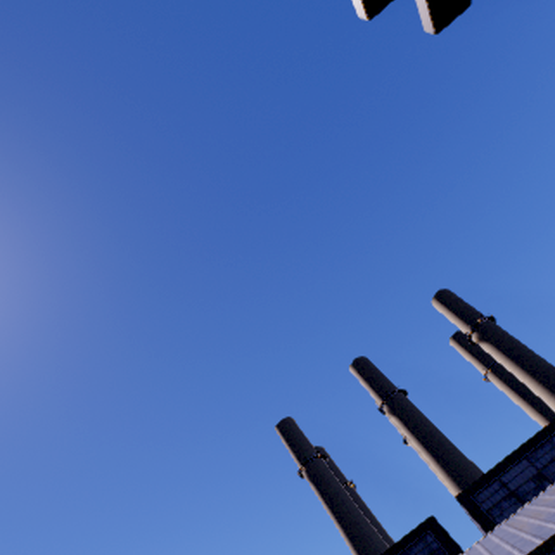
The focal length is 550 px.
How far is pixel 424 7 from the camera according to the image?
28.1ft

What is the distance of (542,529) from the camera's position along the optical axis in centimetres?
1193

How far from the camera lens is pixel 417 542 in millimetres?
20308

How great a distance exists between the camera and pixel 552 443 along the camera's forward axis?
67.3 ft

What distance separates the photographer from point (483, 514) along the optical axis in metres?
19.8

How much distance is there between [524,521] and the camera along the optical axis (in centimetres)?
1434

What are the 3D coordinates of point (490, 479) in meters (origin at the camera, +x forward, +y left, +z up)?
(20.49, -8.06, -7.79)

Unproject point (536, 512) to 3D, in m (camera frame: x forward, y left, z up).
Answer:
(14.27, -6.88, -6.32)

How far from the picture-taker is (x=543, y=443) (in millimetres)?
20635

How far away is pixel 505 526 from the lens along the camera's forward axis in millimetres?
15674

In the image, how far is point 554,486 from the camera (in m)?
16.2
